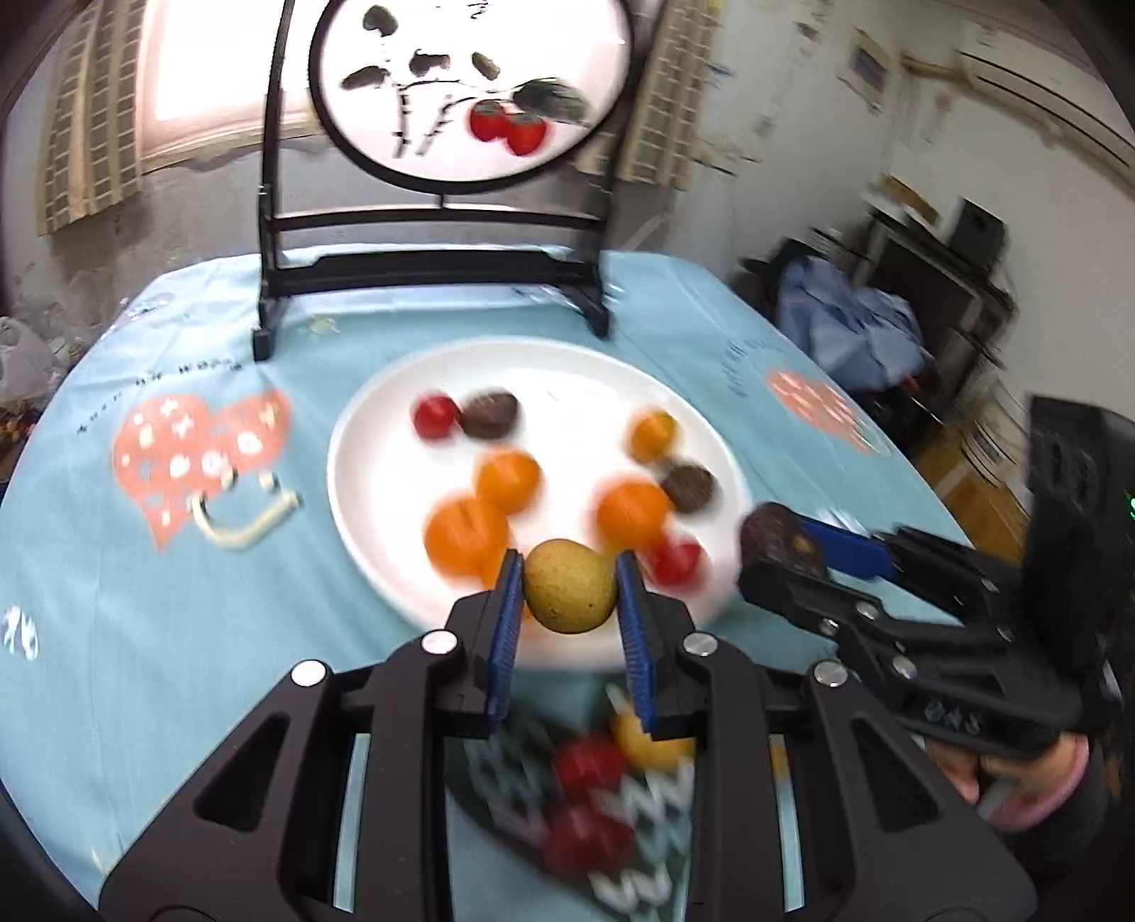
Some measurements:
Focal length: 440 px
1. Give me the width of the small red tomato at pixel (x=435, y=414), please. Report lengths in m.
0.031
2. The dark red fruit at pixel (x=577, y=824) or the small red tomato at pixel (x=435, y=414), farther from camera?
small red tomato
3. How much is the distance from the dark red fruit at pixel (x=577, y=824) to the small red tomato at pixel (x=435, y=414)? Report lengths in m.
0.236
